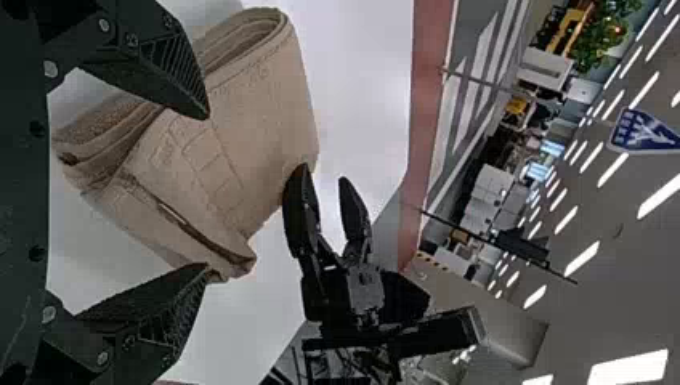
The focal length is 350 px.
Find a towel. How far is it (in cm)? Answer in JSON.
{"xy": [165, 201], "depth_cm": 24.0}
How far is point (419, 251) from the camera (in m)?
6.054
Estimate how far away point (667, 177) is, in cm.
402.9
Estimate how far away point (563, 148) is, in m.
7.432
